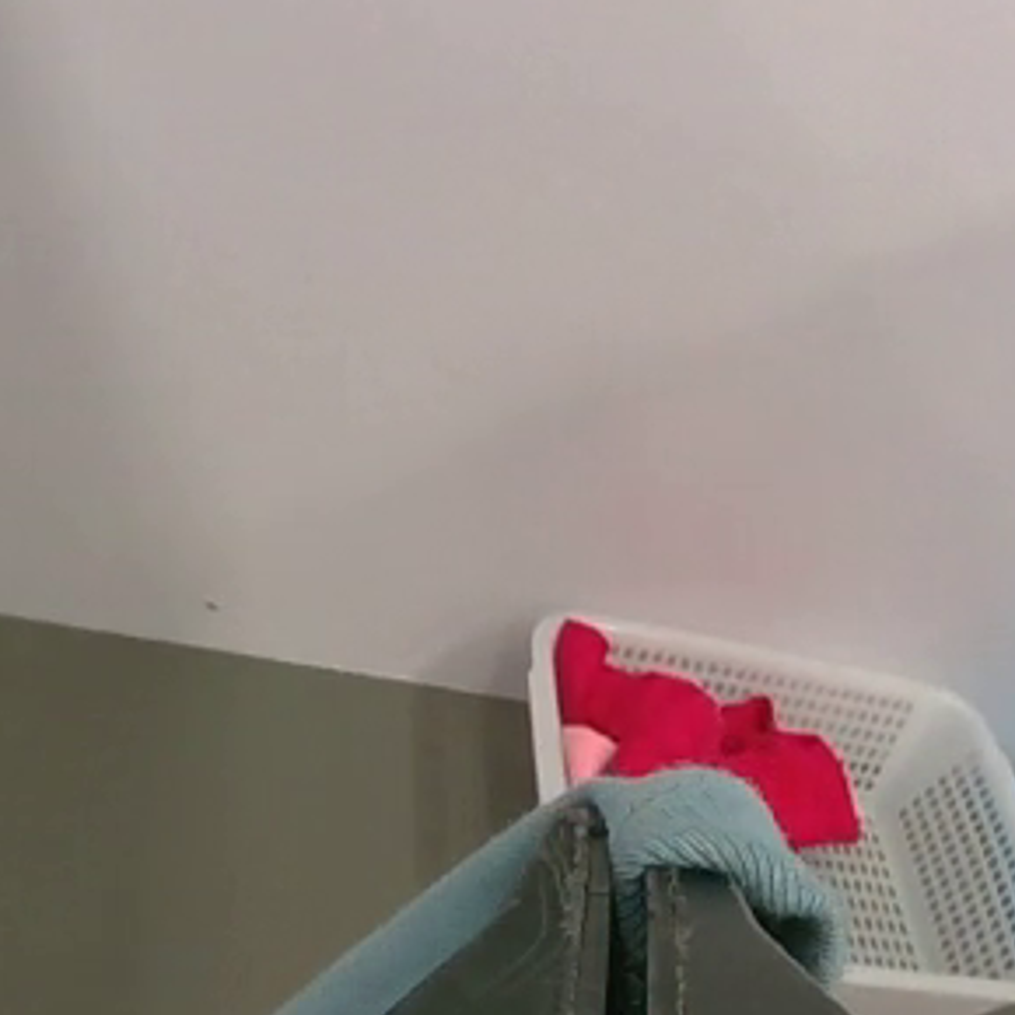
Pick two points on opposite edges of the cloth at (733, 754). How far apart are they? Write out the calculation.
Physical size ≈ 22.1 cm
Edge pixels: (557, 681), (854, 805)
Apparent size = √((854 - 557)² + (805 - 681)²) = 322 px
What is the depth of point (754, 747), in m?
0.90
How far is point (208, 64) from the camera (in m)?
0.64
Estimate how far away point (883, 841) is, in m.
1.01
